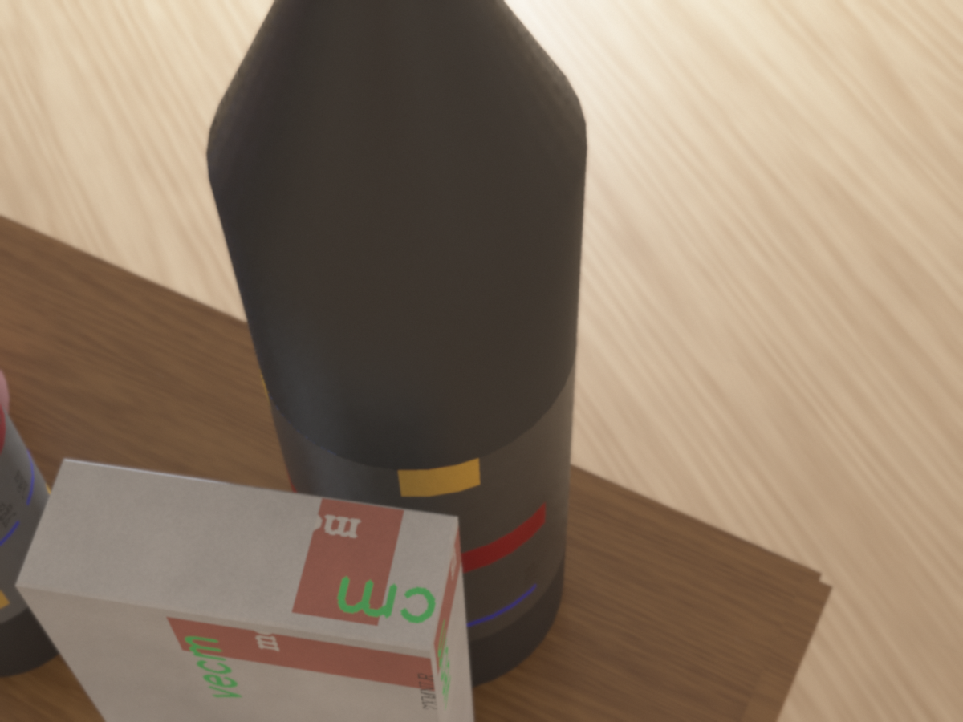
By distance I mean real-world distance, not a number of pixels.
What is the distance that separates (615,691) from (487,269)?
236 millimetres

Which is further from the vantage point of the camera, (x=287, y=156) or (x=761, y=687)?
(x=761, y=687)

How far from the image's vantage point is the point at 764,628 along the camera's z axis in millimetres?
517

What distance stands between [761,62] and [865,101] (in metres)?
0.102

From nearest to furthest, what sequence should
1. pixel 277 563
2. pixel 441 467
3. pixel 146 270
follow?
pixel 277 563 → pixel 441 467 → pixel 146 270

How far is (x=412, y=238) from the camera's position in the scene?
30.8 centimetres

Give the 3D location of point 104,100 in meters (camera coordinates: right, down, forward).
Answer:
(-0.348, -0.240, 1.352)

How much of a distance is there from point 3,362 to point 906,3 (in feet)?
3.489

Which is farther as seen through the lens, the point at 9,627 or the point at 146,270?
the point at 146,270

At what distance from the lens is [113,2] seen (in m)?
1.425

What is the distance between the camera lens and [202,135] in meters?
1.324

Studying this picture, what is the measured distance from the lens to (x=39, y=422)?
572 mm

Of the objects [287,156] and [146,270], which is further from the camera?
[146,270]

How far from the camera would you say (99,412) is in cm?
57.3

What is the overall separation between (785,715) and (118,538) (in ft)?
2.468

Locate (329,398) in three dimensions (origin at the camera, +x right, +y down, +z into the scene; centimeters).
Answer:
(-3.7, 0.9, 35.6)

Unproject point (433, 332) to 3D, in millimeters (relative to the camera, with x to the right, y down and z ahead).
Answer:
(-11, -6, 328)

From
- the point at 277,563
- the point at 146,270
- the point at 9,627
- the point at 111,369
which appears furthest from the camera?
the point at 146,270

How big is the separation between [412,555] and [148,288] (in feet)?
0.977

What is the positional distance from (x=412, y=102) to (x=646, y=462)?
2.798 feet

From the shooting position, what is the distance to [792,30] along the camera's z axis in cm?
138.2

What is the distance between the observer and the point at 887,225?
124.9 centimetres

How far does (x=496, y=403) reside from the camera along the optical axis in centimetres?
36.2
